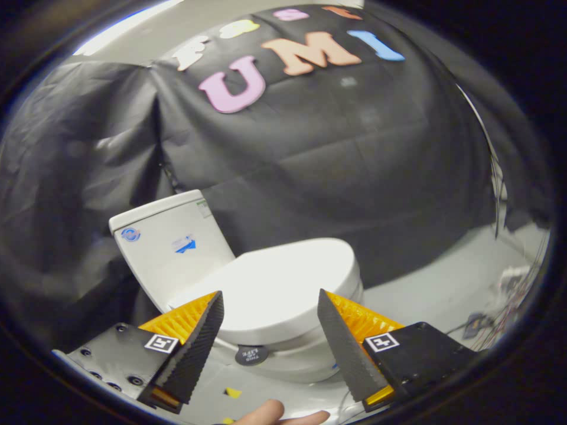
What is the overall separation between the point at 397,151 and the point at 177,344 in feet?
2.597

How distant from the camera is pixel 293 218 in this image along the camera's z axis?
0.770 meters

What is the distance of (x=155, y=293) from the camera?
39.5 centimetres

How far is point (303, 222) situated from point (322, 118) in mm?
472

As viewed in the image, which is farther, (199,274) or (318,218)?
(318,218)

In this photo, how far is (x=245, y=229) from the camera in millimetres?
834

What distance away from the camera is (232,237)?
858 mm

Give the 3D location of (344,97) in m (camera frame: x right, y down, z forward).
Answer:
(0.236, -0.506, 0.591)

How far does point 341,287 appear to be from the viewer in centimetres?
25.9

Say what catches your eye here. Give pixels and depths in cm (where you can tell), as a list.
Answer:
- small round black sticker (251, 354)
- tank (170, 247): 48.1 cm

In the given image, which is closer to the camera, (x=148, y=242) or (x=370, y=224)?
(x=148, y=242)

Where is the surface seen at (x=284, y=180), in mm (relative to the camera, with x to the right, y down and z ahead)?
(4, -143, 739)

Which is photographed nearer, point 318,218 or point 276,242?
point 318,218

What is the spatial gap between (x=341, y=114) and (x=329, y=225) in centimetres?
49.7

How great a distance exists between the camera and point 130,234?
39.3 cm

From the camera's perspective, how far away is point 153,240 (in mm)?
444

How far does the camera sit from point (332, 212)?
72.5cm

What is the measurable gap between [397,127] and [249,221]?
0.755 meters
